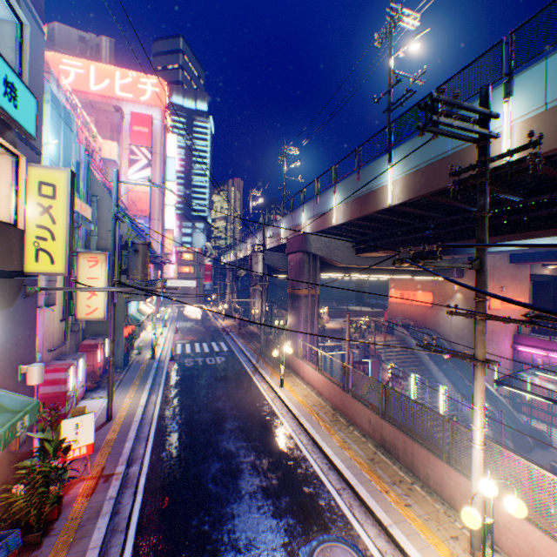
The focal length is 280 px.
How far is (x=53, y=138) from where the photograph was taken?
1048 centimetres

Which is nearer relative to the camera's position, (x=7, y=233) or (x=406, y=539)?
(x=7, y=233)

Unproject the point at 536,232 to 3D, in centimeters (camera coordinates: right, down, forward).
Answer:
(1002, -177, 1081)

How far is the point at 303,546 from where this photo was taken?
626cm

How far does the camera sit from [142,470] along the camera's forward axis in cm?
858

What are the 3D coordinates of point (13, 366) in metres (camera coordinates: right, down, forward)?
(-5.71, 1.90, 6.00)

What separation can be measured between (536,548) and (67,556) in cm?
935

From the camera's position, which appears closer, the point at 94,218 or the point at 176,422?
the point at 176,422

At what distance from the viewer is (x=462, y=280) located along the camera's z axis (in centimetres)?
2698

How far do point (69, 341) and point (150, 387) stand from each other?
4487 millimetres

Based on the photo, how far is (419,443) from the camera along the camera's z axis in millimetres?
8078

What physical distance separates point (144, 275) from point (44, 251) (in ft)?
15.9

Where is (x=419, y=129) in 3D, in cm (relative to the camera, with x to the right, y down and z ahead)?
(285, -301, 562)

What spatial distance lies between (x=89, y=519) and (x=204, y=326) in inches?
1101

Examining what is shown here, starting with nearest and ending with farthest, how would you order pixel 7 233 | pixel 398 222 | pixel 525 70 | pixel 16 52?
pixel 7 233 < pixel 16 52 < pixel 525 70 < pixel 398 222

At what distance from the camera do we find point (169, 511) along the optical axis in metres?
7.11

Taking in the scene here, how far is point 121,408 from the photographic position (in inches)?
476

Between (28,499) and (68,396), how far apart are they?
6.39 meters

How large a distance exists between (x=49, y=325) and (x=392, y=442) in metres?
13.9

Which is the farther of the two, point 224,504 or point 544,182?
point 544,182

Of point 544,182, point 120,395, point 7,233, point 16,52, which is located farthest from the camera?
point 120,395

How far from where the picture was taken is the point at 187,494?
7664 mm

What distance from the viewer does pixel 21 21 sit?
20.2 ft
